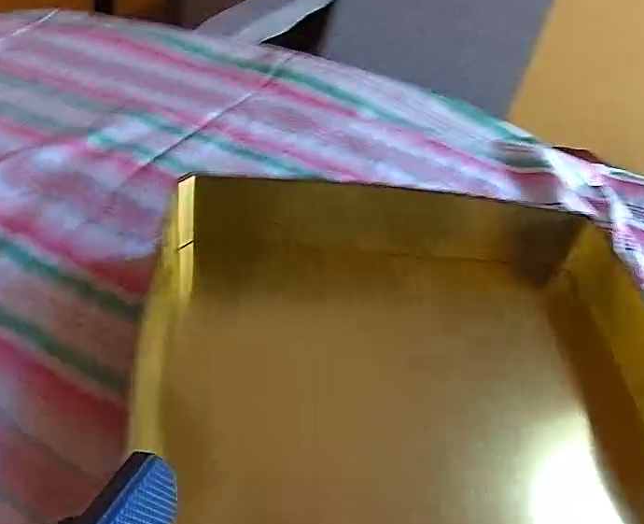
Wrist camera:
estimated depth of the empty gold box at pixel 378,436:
27.0 cm
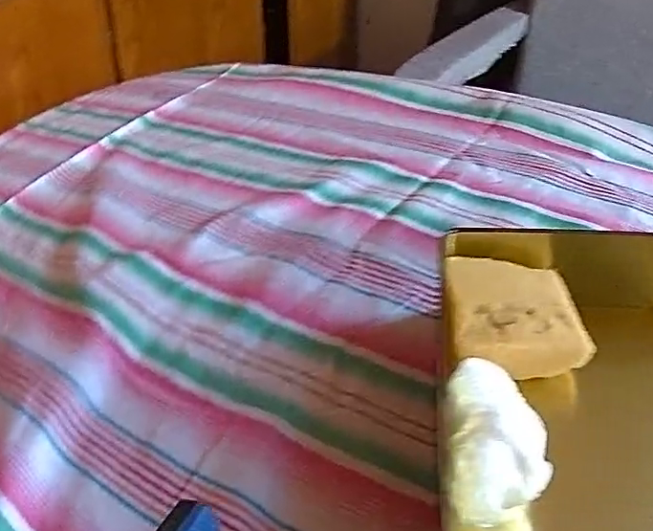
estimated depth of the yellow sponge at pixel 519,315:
27.6 cm
